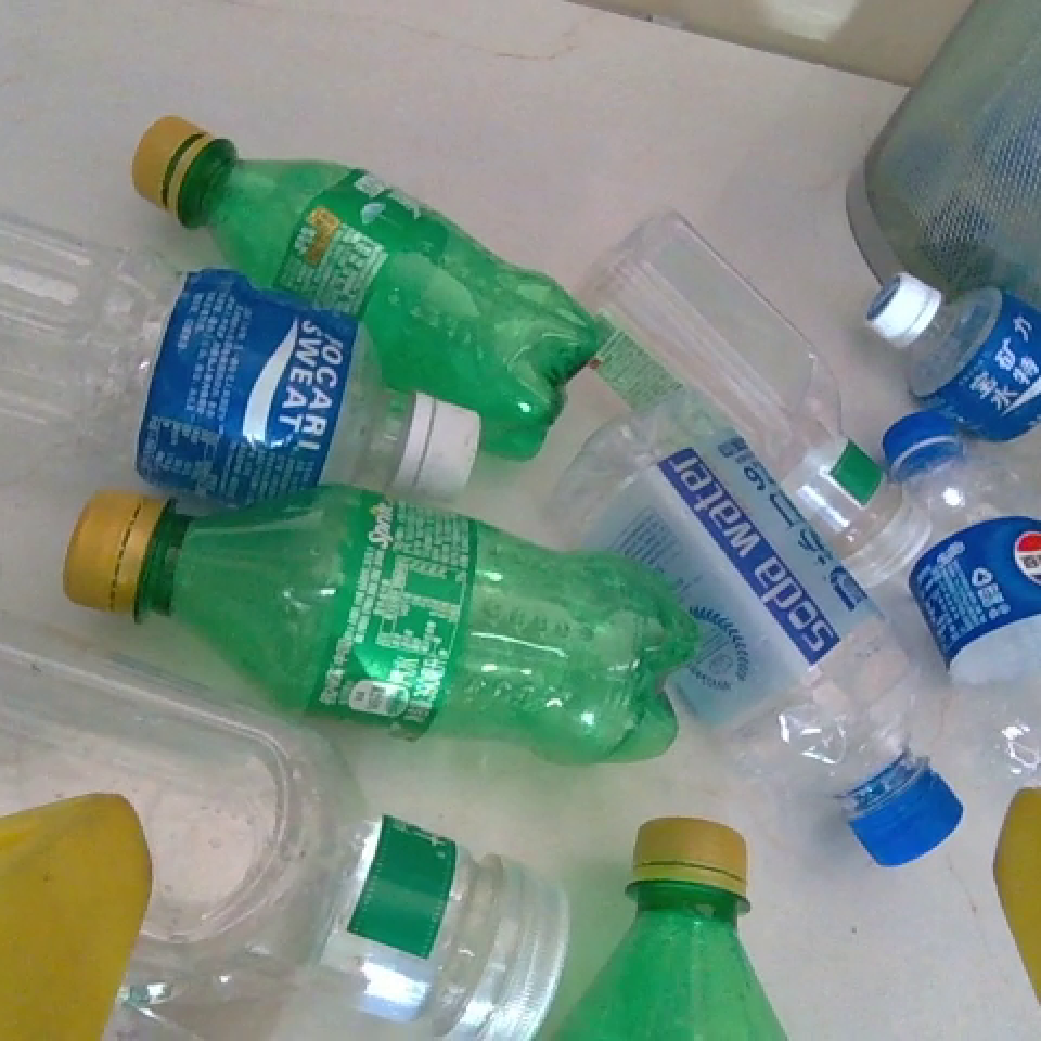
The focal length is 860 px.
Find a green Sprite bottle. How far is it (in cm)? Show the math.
Pixel: (476, 330)
Opposite edges: (157, 123), (563, 393)
Apparent size = √((563 - 157)² + (393 - 123)²) = 488 px
Actual size ≈ 15.8 cm
Distance = focal length · actual size / apparent size = 860 · 15.8 / 488 = 27.8 cm
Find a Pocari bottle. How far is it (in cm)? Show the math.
Pixel: (243, 391)
Opposite edges: (129, 448), (186, 273)
Apparent size = √((186 - 129)² + (448 - 273)²) = 184 px
Actual size ≈ 4.8 cm
Distance = focal length · actual size / apparent size = 860 · 4.8 / 184 = 22.4 cm
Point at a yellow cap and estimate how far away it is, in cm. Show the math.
Pixel: (109, 541)
Opposite edges: (91, 605), (126, 493)
Apparent size = √((126 - 91)² + (605 - 493)²) = 117 px
Actual size ≈ 2.8 cm
Distance = focal length · actual size / apparent size = 860 · 2.8 / 117 = 20.6 cm
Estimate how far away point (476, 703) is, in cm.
21.2
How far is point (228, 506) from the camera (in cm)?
23.6
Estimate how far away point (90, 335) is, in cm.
20.9
